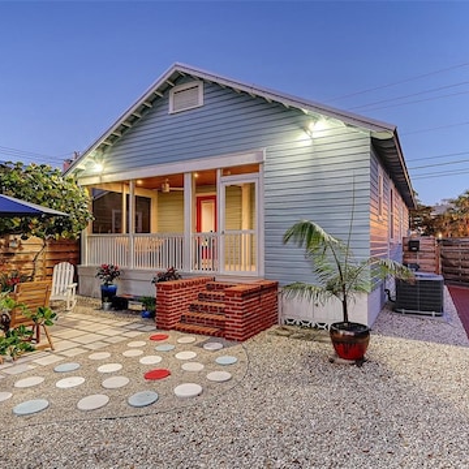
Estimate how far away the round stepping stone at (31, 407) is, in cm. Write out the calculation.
Opposite edges: (13, 411), (49, 402)
Physical size ~ 38.3 cm
Size in the image = sqrt((49 - 13)**2 + (411 - 402)**2) = 37 px
Focal length ~ 340 px
Distance from the camera = focal length * physical size / size in the image = 340 * 38.3 / 37 = 351.9 cm
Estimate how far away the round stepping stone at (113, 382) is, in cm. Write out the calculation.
Opposite edges: (101, 383), (129, 381)
Physical size ~ 33.3 cm
Size in the image = sqrt((129 - 101)**2 + (383 - 381)**2) = 28 px
Distance from the camera = focal length * physical size / size in the image = 340 * 33.3 / 28 = 404.4 cm
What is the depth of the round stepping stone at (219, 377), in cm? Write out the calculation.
Opposite edges: (206, 376), (232, 376)
Physical size ~ 32.8 cm
Size in the image = 232 - 206 = 26 px
Distance from the camera = focal length * physical size / size in the image = 340 * 32.8 / 26 = 428.9 cm
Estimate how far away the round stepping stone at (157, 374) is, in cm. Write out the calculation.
Opposite edges: (143, 376), (171, 372)
Physical size ~ 35.3 cm
Size in the image = sqrt((171 - 143)**2 + (376 - 372)**2) = 28 px
Distance from the camera = focal length * physical size / size in the image = 340 * 35.3 / 28 = 428.6 cm
